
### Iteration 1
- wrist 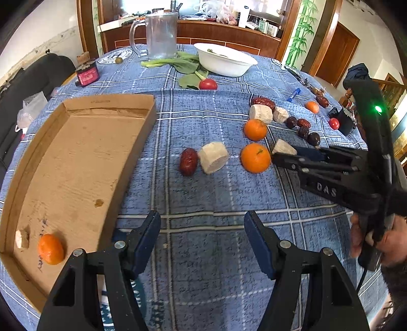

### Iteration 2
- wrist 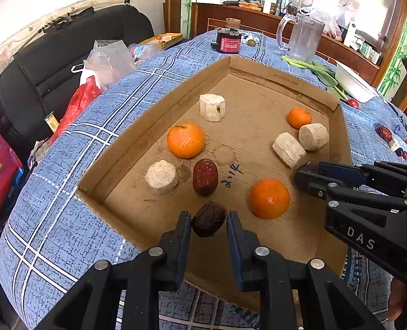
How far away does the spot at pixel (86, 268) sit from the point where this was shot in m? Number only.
0.106
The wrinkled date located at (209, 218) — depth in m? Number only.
0.116
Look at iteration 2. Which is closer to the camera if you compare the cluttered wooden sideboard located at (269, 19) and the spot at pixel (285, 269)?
spot at pixel (285, 269)
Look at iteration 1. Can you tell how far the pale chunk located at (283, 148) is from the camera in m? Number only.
0.183
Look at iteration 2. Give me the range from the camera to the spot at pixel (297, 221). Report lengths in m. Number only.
0.144
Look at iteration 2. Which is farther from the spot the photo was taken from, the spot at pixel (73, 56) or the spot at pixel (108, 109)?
spot at pixel (73, 56)
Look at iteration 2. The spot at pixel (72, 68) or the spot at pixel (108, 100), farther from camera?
spot at pixel (72, 68)
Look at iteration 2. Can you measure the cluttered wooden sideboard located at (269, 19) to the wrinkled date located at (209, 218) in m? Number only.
1.076
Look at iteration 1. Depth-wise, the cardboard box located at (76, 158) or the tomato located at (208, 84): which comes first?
cardboard box
